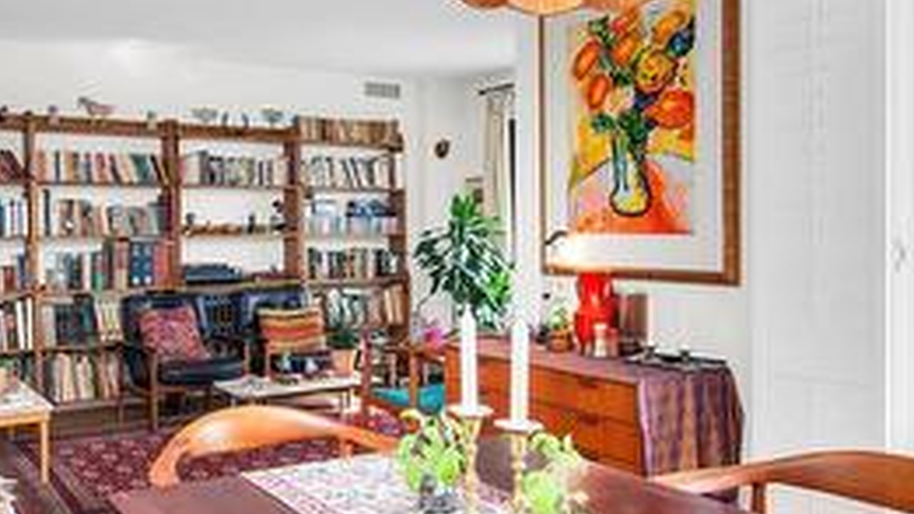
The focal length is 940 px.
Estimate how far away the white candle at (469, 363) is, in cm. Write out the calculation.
Edge pixels: (464, 309), (472, 417)
Physical span ≈ 17.3 cm
Span in pixels = √((472 − 464)² + (417 − 309)²) = 108 px
Distance = focal length × physical span / span in pixels = 940 × 17.3 / 108 = 150.6 cm
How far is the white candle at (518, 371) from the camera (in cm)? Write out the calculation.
Edge pixels: (518, 313), (518, 429)
Physical span ≈ 17.9 cm
Span in pixels = 429 − 313 = 116 px
Distance = focal length × physical span / span in pixels = 940 × 17.9 / 116 = 145.1 cm
